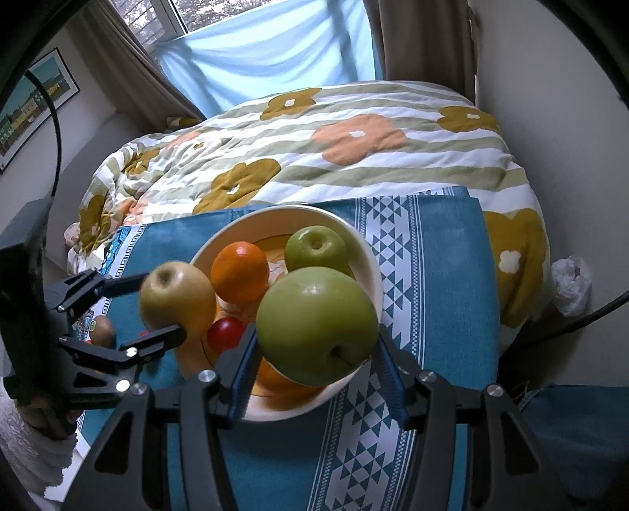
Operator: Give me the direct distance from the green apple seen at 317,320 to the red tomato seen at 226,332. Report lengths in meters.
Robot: 0.137m
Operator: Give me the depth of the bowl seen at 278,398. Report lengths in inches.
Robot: 6.3in
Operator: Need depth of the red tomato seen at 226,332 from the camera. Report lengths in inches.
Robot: 7.6in
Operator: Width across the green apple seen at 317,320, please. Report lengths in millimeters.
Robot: 49mm
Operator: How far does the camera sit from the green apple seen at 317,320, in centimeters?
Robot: 8.6cm
